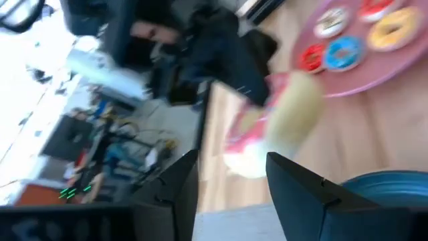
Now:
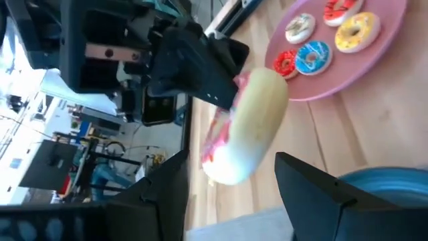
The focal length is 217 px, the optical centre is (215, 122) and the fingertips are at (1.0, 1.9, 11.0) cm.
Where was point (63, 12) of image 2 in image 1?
out of view
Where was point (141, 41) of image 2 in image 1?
[180, 23]
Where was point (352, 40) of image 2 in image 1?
[389, 38]
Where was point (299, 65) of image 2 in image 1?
[327, 61]
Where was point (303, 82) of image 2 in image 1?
[329, 78]
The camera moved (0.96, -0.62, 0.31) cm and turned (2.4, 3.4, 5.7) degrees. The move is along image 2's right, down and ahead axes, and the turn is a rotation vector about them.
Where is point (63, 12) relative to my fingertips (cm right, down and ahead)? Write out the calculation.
Same point in image 1: out of view, so can't triangulate
Depth ≈ 12.3 cm
Right of the camera = (x - centre x) * depth / focal length = (63 - 215) * 12.3 / 217 = -8.6 cm
Down from the camera = (y - centre y) * depth / focal length = (12 - 122) * 12.3 / 217 = -6.2 cm
Offset = (right, down, depth) - fingertips = (-8.6, -6.2, 12.3) - (1.0, 1.9, 11.0) = (-9.6, -8.1, 1.3) cm
Between the fingers? no
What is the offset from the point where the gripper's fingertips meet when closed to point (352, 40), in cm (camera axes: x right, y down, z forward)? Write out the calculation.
Same point in image 1: (389, 38)
Lens distortion: small
Without the rotation = (389, 38) rotated by (-2.4, -3.4, -5.7) degrees = (358, 36)
Shift in x = 358 - 352 = 6 px, too small to triangulate
Depth ≈ 26.1 cm
Right of the camera ≈ 16.7 cm
Down from the camera ≈ -10.0 cm
Offset = (right, down, depth) - fingertips = (16.7, -10.0, 26.1) - (1.0, 1.9, 11.0) = (15.7, -11.9, 15.1) cm
Between the fingers? no
